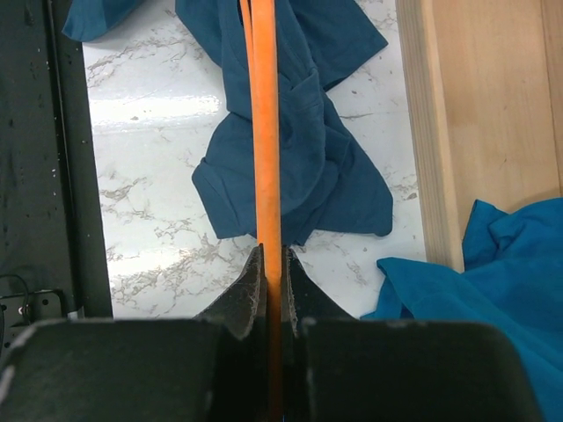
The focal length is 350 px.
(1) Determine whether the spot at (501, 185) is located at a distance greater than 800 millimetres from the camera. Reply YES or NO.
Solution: NO
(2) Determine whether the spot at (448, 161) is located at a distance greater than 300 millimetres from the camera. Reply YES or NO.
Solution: YES
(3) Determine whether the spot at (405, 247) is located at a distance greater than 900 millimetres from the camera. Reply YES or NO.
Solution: NO
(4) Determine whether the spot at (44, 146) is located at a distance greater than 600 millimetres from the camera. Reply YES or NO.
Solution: NO
